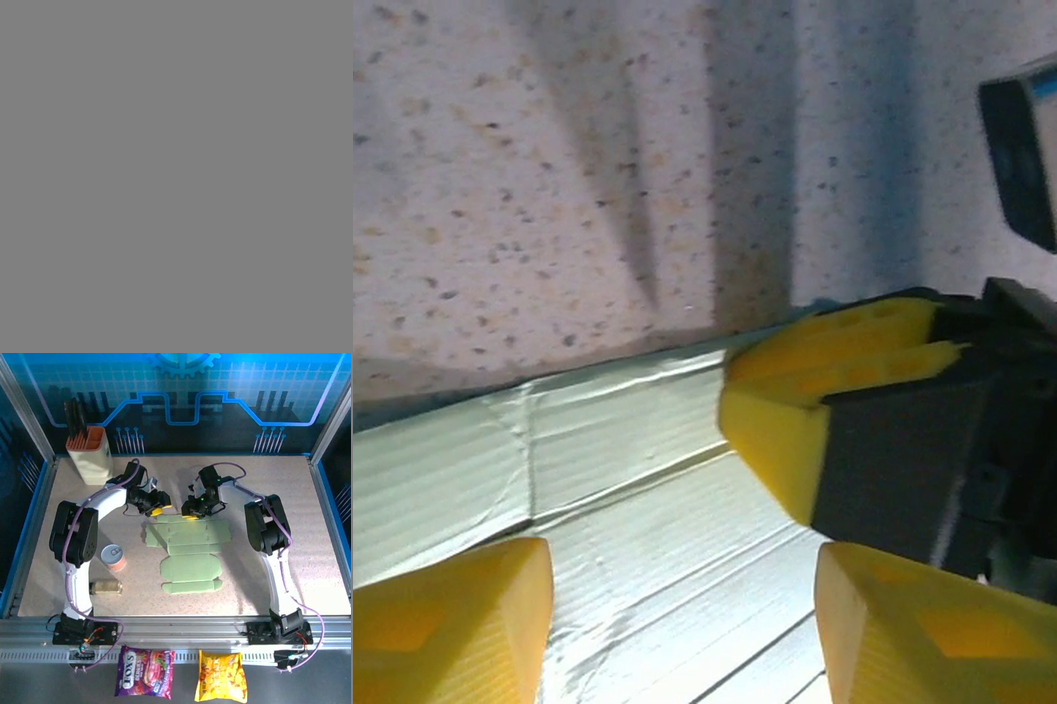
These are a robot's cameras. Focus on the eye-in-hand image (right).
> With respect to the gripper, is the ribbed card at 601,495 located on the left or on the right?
left
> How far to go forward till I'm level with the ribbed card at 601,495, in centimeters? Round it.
6 cm
